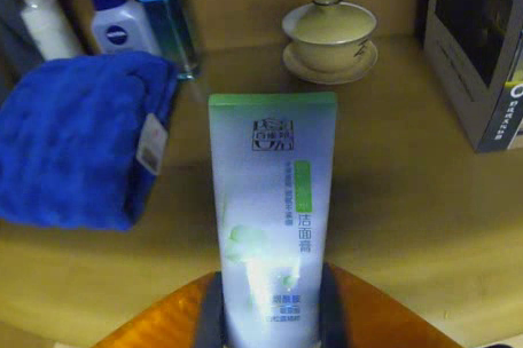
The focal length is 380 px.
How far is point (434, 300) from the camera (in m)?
0.23
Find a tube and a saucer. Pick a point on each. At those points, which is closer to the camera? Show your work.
Tube: at (274, 252), depth ≈ 11.8 cm
Saucer: at (330, 78), depth ≈ 40.6 cm
Depths: 11.8 < 40.6
Closer: tube
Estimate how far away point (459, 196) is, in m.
0.28
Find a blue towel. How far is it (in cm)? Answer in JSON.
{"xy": [60, 175], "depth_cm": 26.4}
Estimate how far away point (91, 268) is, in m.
0.28
